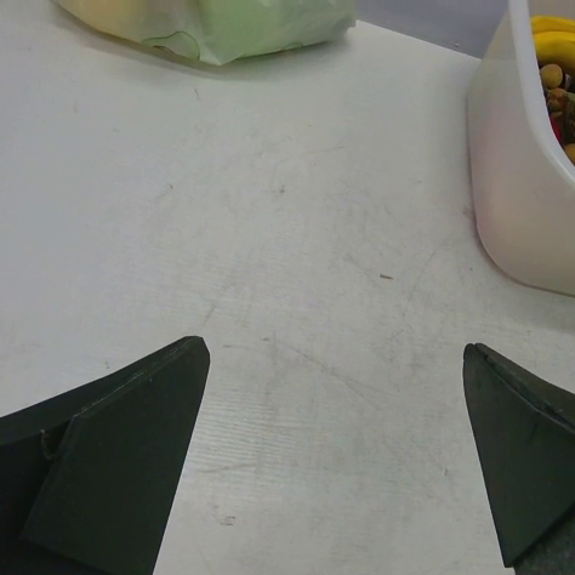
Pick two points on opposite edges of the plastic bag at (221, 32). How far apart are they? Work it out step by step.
Physical span ≈ 23.9 cm
Endpoints: (103, 32), (343, 32)
Span in pixels = 343 - 103 = 240 px
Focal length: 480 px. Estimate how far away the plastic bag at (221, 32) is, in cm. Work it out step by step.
Depth = focal length · physical span / span in pixels = 480 · 23.9 / 240 = 47.8 cm
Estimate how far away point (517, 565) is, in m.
0.102
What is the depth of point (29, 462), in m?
0.069
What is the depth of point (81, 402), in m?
0.092
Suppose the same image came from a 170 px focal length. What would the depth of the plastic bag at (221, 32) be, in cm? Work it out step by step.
Depth = focal length · physical span / span in pixels = 170 · 23.9 / 240 = 16.9 cm
